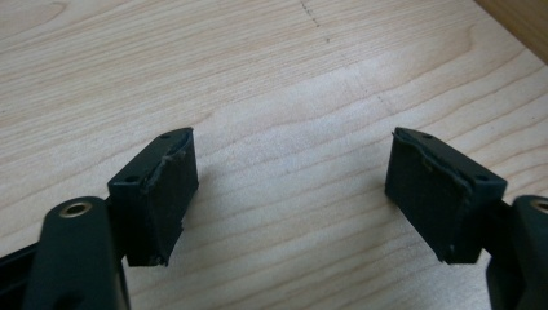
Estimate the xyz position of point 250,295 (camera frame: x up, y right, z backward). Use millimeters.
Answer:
(-43, -7, -86)

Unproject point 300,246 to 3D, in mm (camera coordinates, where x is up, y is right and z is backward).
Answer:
(-30, 9, -93)

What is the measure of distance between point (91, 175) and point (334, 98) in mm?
99

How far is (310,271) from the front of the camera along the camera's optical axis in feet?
0.293

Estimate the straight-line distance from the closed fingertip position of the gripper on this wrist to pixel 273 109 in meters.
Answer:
0.024

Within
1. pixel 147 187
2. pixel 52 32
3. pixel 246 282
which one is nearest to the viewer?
pixel 147 187

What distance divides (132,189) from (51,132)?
0.251 feet

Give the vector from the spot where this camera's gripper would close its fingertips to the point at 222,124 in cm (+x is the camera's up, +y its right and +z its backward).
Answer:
(1.4, -3.0, -0.1)

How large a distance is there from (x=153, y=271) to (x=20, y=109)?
90 mm

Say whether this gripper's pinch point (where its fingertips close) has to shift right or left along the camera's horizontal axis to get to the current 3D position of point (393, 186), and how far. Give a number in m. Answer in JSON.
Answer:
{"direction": "right", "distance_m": 0.030}

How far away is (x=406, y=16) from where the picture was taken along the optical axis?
5.57 inches

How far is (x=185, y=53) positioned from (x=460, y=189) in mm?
119

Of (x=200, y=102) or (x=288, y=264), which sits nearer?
(x=288, y=264)

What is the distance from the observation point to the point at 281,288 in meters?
0.087

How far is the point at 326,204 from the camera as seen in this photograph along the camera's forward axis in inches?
3.89

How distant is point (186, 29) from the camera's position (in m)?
0.135

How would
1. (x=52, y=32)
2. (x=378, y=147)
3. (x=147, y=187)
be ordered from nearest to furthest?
(x=147, y=187) < (x=378, y=147) < (x=52, y=32)

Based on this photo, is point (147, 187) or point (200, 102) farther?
point (200, 102)

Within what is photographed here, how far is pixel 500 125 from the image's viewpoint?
0.374 ft

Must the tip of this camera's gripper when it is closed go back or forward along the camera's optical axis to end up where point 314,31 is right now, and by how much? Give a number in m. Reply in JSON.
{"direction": "forward", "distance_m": 0.024}

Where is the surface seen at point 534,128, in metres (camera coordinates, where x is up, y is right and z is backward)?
(0.011, 0.106, -0.113)

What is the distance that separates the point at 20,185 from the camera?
0.100 m

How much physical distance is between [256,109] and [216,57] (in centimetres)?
3.4

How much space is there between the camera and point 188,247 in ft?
0.302

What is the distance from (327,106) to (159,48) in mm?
82

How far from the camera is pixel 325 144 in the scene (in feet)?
0.358

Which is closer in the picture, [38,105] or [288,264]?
[288,264]
